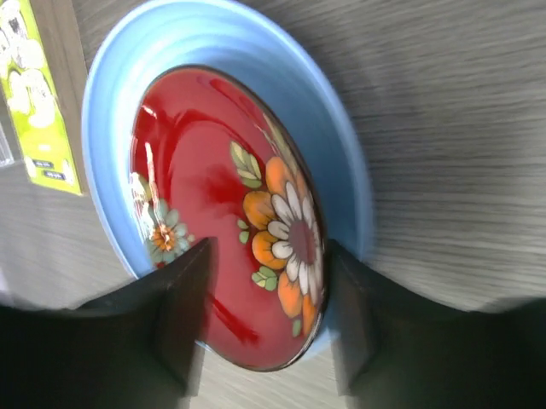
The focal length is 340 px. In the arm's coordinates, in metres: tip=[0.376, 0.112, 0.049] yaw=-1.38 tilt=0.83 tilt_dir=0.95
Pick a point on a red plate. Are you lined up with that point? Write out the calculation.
Red plate: at (218, 169)
Going straight down, the gripper lands at: (268, 244)
Error right in the picture ≈ -0.026 m
Error up in the picture ≈ 0.030 m
Picture right, in the arm's axes = (cos(yaw), sin(yaw)) = (cos(-1.38), sin(-1.38)) = (0.190, -0.982)
Picture up, in the arm's axes = (-sin(yaw), cos(yaw)) = (0.982, 0.190)
Move = error right · picture right + error up · picture up = -0.026 · (0.190, -0.982) + 0.030 · (0.982, 0.190) = (0.025, 0.031) m
Target = tip + move = (0.376, 0.112) + (0.025, 0.031) = (0.401, 0.143) m
Length of the move = √(0.025² + 0.031²) = 0.040 m
Lined up (within 0.02 m)? 0.040 ≥ 0.02, so no
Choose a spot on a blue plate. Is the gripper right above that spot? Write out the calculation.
Blue plate: at (220, 34)
Going straight down, the gripper lands at: (268, 244)
Error right in the picture ≈ -0.029 m
Error up in the picture ≈ 0.088 m
Picture right, in the arm's axes = (cos(yaw), sin(yaw)) = (cos(-1.38), sin(-1.38)) = (0.190, -0.982)
Picture up, in the arm's axes = (-sin(yaw), cos(yaw)) = (0.982, 0.190)
Move = error right · picture right + error up · picture up = -0.029 · (0.190, -0.982) + 0.088 · (0.982, 0.190) = (0.081, 0.045) m
Target = tip + move = (0.376, 0.112) + (0.081, 0.045) = (0.457, 0.157) m
Length of the move = √(0.081² + 0.045²) = 0.093 m
Lined up (within 0.02 m)? 0.093 ≥ 0.02, so no
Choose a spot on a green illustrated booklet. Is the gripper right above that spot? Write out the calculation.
Green illustrated booklet: at (26, 76)
Going straight down, the gripper lands at: (268, 244)
Error right in the picture ≈ -0.260 m
Error up in the picture ≈ 0.079 m
Picture right, in the arm's axes = (cos(yaw), sin(yaw)) = (cos(-1.38), sin(-1.38)) = (0.190, -0.982)
Picture up, in the arm's axes = (-sin(yaw), cos(yaw)) = (0.982, 0.190)
Move = error right · picture right + error up · picture up = -0.260 · (0.190, -0.982) + 0.079 · (0.982, 0.190) = (0.028, 0.270) m
Target = tip + move = (0.376, 0.112) + (0.028, 0.270) = (0.404, 0.382) m
Length of the move = √(0.028² + 0.270²) = 0.271 m
Lined up (within 0.02 m)? 0.271 ≥ 0.02, so no
